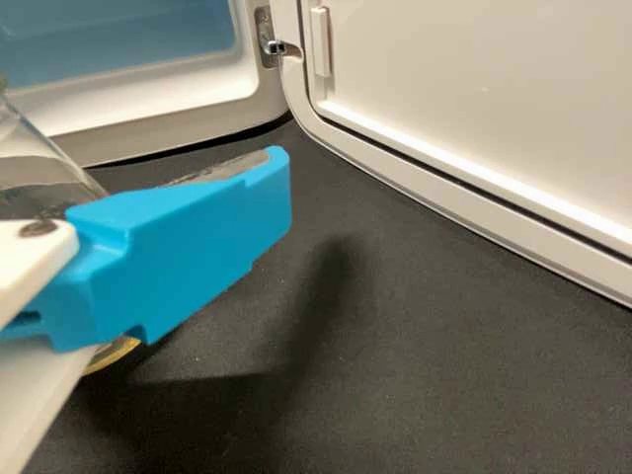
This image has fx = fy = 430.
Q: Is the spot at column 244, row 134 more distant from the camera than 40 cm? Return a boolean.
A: false
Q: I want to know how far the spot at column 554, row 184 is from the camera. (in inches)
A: Estimated at 6.6 in.
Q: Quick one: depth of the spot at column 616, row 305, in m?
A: It's about 0.172 m away.
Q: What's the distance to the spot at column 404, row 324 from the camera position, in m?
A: Roughly 0.178 m.
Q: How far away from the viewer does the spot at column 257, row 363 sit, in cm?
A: Around 17.3 cm.
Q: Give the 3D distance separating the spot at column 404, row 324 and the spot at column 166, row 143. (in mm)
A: Around 202 mm.
